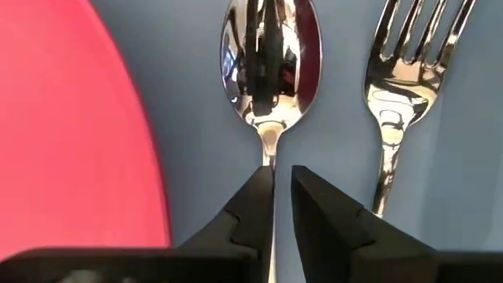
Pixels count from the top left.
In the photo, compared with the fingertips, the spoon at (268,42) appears higher.
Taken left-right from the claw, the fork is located 4.0 centimetres right.
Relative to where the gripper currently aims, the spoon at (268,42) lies 0.6 centimetres left and 4.3 centimetres up.
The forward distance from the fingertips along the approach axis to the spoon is 1.2 centimetres.
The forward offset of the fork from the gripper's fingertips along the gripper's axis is 1.1 centimetres.
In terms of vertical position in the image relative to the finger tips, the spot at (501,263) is further down.
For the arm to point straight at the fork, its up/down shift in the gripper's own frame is 2.7 centimetres up.
